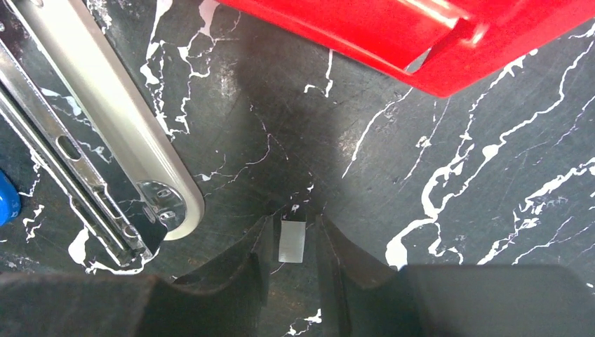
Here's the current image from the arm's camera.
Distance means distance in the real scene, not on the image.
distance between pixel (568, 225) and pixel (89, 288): 8.2 inches
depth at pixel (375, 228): 6.2 inches
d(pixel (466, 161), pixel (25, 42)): 7.3 inches
